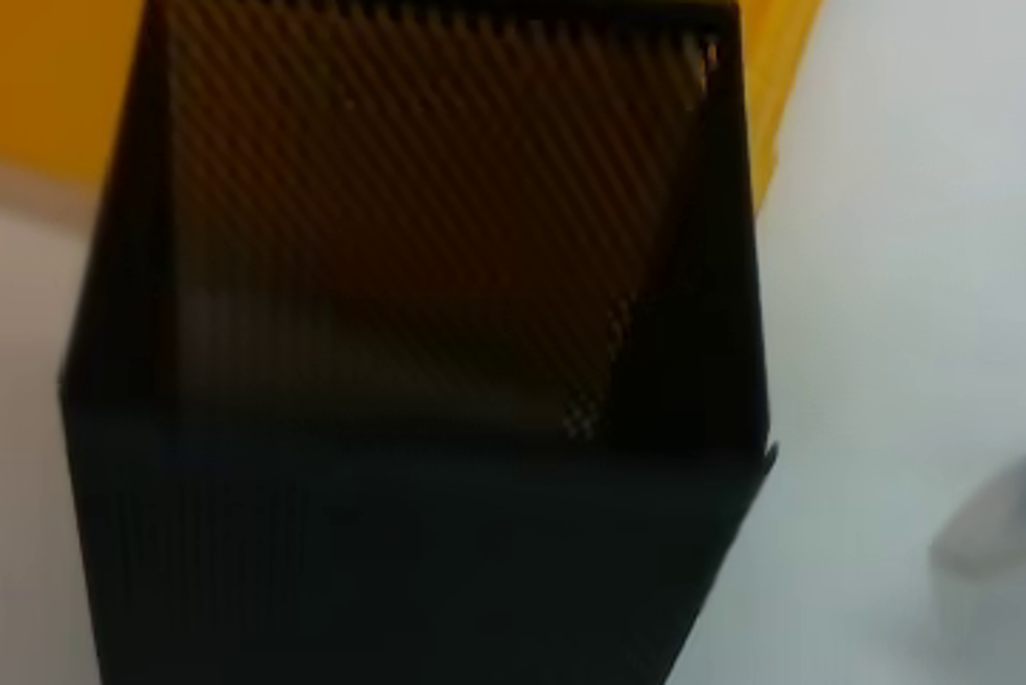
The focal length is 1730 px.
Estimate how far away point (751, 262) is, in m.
0.188
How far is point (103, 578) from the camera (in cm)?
19.5
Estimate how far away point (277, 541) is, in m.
0.188
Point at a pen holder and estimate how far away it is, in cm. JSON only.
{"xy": [419, 336], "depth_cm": 26.6}
